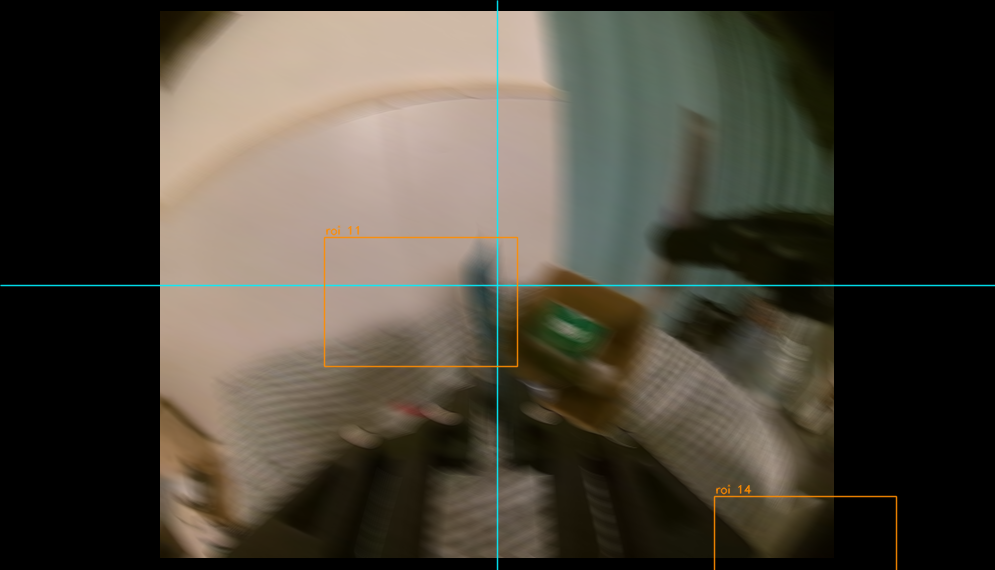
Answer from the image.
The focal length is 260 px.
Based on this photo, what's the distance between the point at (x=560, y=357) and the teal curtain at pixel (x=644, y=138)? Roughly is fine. approximately 76 cm
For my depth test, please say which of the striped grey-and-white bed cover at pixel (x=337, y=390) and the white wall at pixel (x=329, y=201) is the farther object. the striped grey-and-white bed cover
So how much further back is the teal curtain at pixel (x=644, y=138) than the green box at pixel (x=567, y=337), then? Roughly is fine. approximately 25 cm
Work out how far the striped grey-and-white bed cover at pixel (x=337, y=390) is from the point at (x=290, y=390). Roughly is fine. approximately 9 cm
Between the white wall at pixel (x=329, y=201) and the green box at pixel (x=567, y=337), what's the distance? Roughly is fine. approximately 41 cm
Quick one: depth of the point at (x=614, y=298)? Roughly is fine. approximately 37 cm
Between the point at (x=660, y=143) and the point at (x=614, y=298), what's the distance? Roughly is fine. approximately 71 cm
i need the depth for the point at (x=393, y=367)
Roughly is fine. approximately 42 cm
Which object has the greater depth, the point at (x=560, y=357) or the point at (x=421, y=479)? the point at (x=560, y=357)
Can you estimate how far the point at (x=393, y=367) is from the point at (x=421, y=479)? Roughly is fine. approximately 41 cm
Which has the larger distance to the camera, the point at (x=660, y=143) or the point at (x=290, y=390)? the point at (x=660, y=143)
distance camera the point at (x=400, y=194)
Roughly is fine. approximately 37 cm
